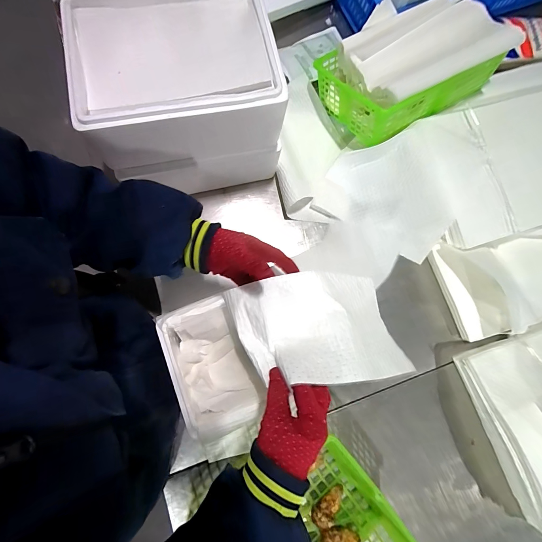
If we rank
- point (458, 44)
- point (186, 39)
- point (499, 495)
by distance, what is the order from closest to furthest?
1. point (186, 39)
2. point (458, 44)
3. point (499, 495)

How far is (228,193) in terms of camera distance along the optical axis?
60.9cm

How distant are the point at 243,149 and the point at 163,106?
15.7 cm

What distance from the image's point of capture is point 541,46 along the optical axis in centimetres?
68.0

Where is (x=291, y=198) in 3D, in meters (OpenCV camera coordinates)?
(0.038, -0.149, 0.569)

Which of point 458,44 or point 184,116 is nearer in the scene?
point 184,116

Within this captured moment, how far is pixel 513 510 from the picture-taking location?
1.896ft

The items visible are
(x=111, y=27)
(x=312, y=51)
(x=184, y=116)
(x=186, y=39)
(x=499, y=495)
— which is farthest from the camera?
(x=312, y=51)

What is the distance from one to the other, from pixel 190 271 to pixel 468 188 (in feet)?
1.835

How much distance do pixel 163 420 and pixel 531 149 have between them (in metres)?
0.853

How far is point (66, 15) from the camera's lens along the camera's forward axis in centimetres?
38.4

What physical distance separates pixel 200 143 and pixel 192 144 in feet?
0.040

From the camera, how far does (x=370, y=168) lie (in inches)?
23.55

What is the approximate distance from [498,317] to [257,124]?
1.889 ft

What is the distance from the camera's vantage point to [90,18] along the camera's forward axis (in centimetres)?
39.7

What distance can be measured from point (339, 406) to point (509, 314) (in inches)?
14.31

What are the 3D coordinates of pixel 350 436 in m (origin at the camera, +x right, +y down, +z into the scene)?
(0.145, 0.303, 0.575)

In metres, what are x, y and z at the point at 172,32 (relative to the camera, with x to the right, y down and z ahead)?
(-0.169, -0.407, 0.450)

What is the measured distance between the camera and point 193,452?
0.533 metres

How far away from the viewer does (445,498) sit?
0.573 m

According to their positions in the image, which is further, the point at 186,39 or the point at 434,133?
the point at 434,133

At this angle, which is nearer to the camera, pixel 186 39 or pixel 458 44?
pixel 186 39

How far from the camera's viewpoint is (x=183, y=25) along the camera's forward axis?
0.443 meters
